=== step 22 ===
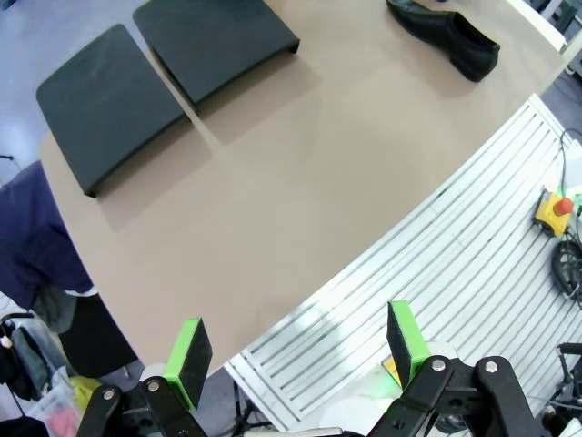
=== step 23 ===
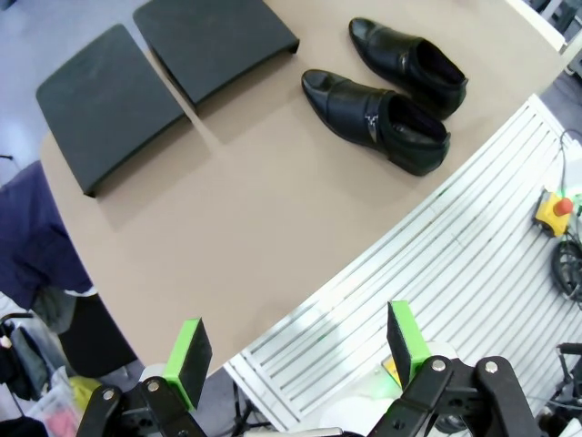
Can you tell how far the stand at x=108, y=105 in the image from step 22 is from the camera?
0.467 meters

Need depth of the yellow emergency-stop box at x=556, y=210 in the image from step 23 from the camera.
0.580 meters

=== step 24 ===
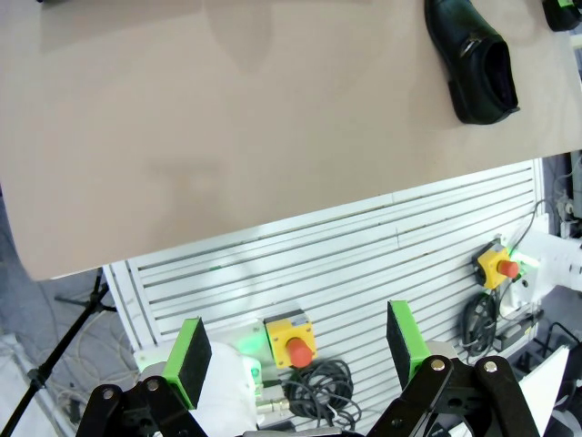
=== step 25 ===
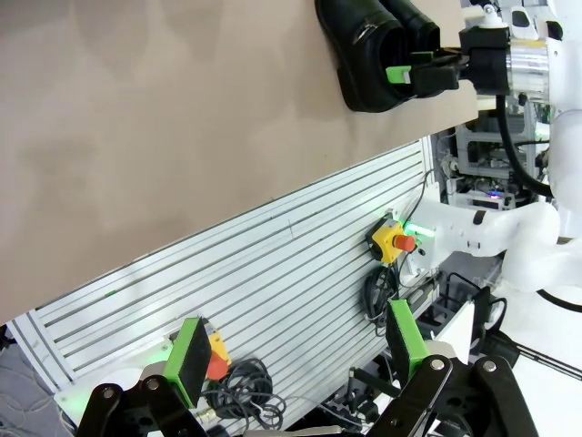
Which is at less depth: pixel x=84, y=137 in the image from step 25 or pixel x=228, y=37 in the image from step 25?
pixel x=84, y=137 in the image from step 25

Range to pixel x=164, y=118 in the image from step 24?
0.352 meters

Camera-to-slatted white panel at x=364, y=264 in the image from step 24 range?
0.611 meters

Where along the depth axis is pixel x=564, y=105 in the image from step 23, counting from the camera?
1.567 meters

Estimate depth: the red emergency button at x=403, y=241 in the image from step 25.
0.721 meters

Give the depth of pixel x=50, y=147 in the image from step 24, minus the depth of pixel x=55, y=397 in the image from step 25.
-0.070 meters

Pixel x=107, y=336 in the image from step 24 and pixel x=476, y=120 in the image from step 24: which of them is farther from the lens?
pixel x=107, y=336 in the image from step 24

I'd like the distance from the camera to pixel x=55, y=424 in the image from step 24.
1.090 meters

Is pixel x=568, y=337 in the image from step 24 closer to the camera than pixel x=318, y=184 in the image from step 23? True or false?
false

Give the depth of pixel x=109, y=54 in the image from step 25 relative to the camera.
0.273 meters

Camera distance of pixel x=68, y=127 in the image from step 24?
0.318 meters

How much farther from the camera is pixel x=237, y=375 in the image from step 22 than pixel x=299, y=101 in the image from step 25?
0.165 meters

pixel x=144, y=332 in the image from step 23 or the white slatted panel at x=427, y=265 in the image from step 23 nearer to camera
pixel x=144, y=332 in the image from step 23

